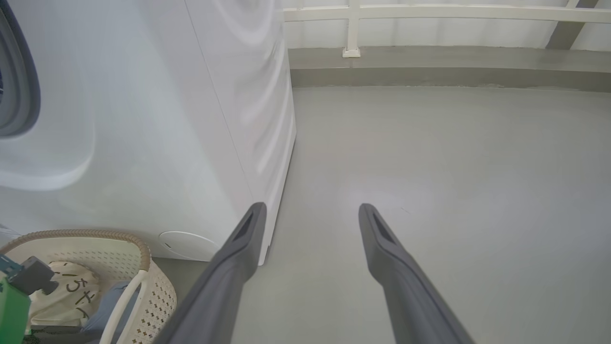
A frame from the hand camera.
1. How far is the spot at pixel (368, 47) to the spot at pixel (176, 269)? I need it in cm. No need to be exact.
I get 113 cm.
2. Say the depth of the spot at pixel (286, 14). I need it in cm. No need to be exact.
Roughly 92 cm from the viewpoint.
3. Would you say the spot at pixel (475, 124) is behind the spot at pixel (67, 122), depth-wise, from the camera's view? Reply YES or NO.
YES
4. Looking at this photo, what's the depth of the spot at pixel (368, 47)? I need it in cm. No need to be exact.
The depth is 104 cm.
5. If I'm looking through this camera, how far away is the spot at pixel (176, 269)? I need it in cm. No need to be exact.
Depth: 45 cm.
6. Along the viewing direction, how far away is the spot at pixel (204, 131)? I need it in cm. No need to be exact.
22 cm from the camera.
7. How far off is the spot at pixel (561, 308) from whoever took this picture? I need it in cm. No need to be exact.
It's about 36 cm away.
